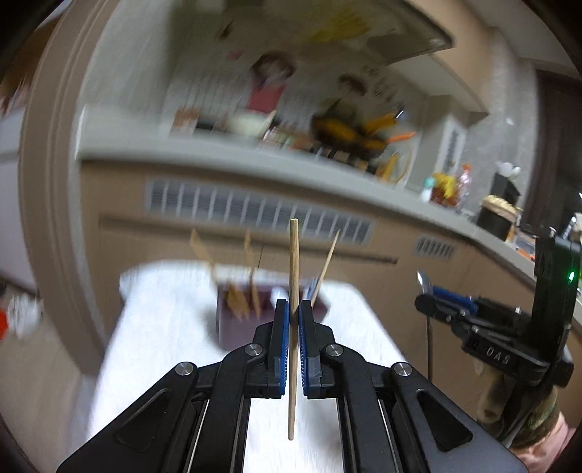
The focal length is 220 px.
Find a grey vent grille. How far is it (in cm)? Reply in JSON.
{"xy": [188, 201], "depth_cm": 45.3}
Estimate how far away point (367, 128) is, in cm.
58.1
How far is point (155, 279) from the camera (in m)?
0.449
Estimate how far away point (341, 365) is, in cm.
7.0
